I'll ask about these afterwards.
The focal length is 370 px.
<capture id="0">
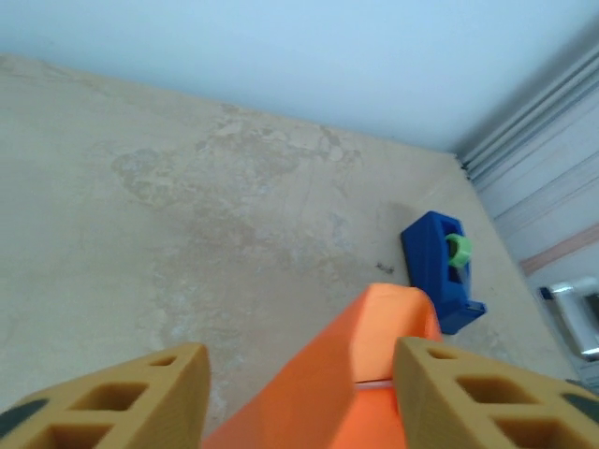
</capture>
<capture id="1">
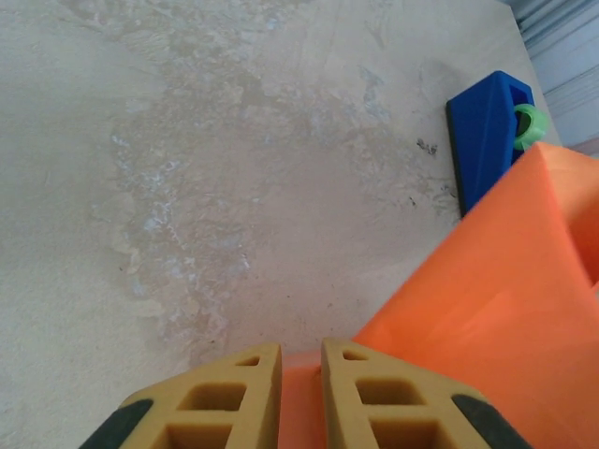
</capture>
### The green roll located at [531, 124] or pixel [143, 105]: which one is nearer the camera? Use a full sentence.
For the green roll located at [531, 124] versus pixel [143, 105], closer to the camera is pixel [143, 105].

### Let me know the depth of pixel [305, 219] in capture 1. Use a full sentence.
The z-distance from the camera to pixel [305, 219] in capture 1 is 28.2 centimetres.

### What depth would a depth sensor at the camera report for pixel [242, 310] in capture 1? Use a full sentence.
Relative to the camera, pixel [242, 310] in capture 1 sits at a depth of 23.8 centimetres.

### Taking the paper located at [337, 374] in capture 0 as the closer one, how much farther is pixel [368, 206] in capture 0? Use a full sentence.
From the camera, pixel [368, 206] in capture 0 is more distant than the paper located at [337, 374] in capture 0 by 39.9 centimetres.

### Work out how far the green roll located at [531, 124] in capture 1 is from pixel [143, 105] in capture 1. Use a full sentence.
The real-world distance between the green roll located at [531, 124] in capture 1 and pixel [143, 105] in capture 1 is approximately 35.1 centimetres.

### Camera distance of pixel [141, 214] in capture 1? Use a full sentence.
Looking through the camera, pixel [141, 214] in capture 1 is about 22.4 centimetres away.

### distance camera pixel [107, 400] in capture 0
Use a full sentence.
Pixel [107, 400] in capture 0 lies at roughly 7.2 centimetres from the camera.

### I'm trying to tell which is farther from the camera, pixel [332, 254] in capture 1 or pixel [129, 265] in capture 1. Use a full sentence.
Comparing pixel [332, 254] in capture 1 with pixel [129, 265] in capture 1, the object at greater depth is pixel [332, 254] in capture 1.

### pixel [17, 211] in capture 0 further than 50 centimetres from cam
nope

